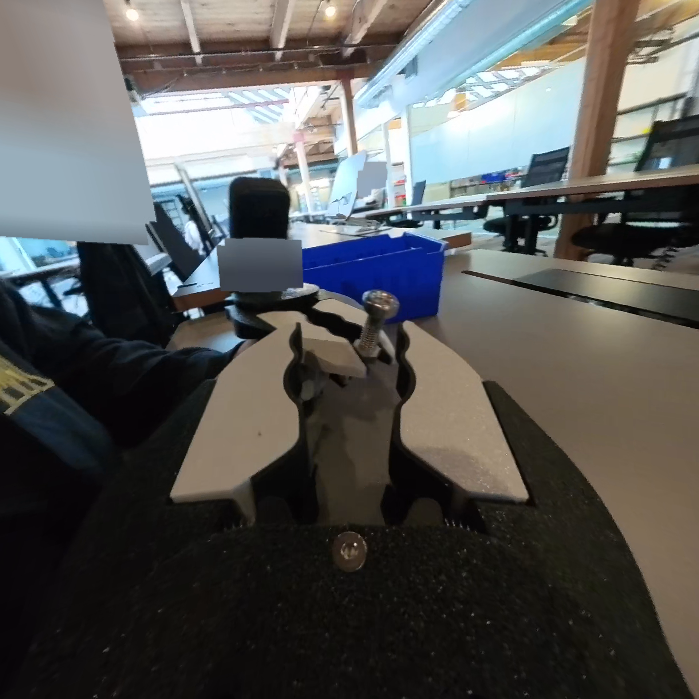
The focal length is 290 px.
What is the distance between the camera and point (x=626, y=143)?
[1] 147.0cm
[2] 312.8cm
[2] 312.8cm
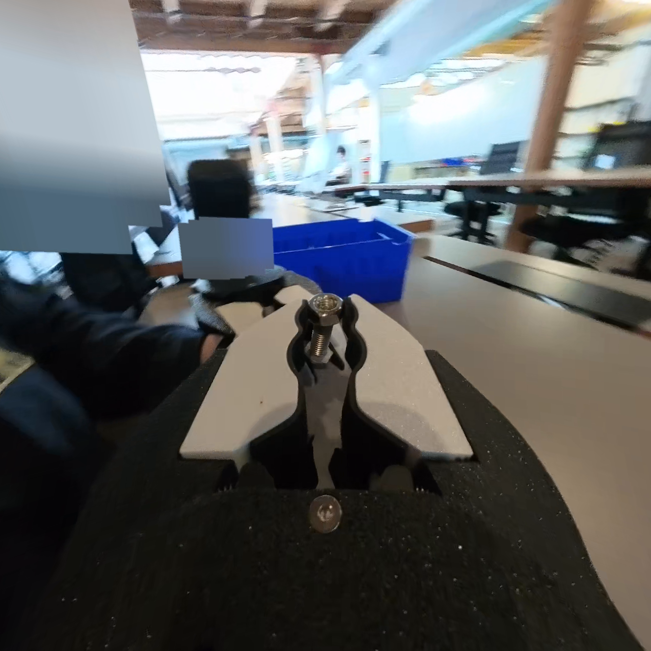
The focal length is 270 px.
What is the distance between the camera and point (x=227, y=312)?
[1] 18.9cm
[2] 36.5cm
[1] 18.9cm
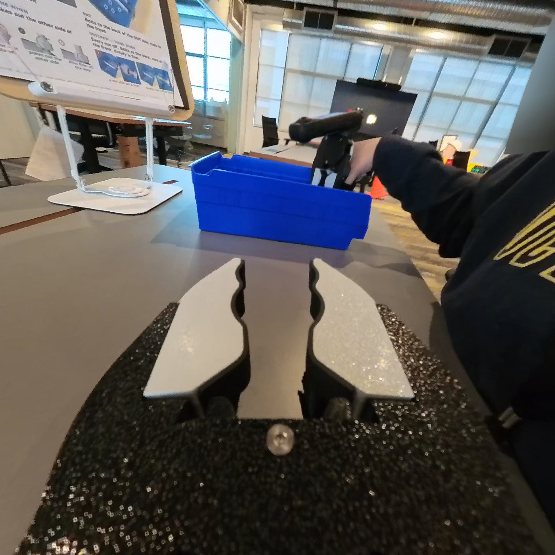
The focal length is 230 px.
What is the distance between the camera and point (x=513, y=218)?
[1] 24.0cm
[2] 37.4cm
[1] 24.0cm
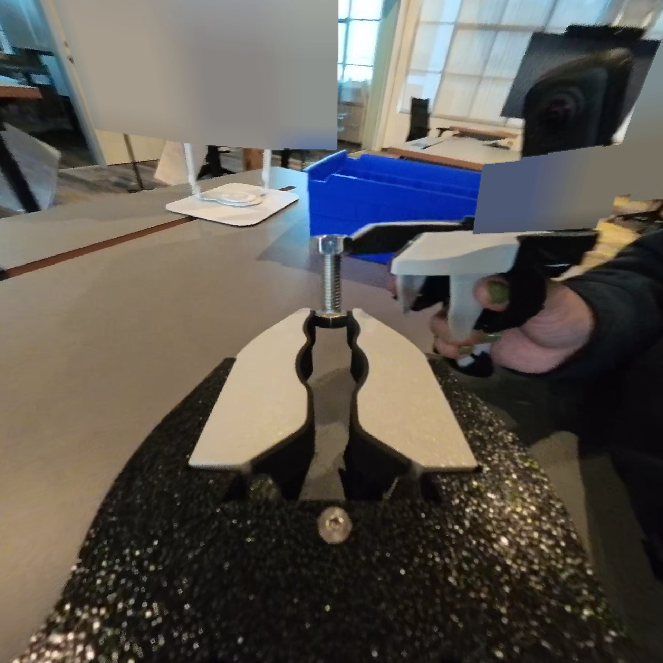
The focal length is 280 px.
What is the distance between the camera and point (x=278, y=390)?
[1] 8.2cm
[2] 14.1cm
[1] 8.2cm
